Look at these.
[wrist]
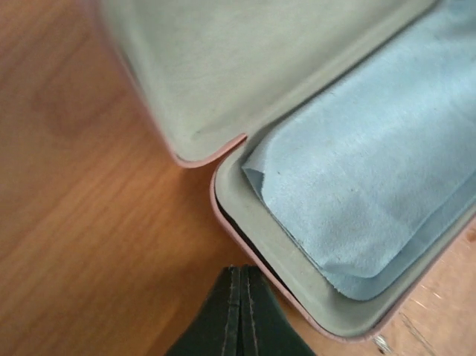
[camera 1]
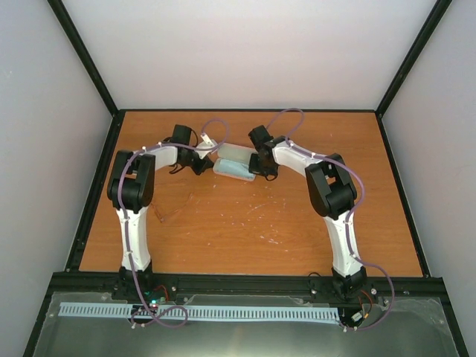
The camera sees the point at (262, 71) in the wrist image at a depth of 10.9 cm.
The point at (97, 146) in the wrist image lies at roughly 10.5 cm from the camera.
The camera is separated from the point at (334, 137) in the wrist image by 10.4 cm.
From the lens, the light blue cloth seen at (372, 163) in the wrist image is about 10.6 cm away.
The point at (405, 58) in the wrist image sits 11.3 cm from the camera.
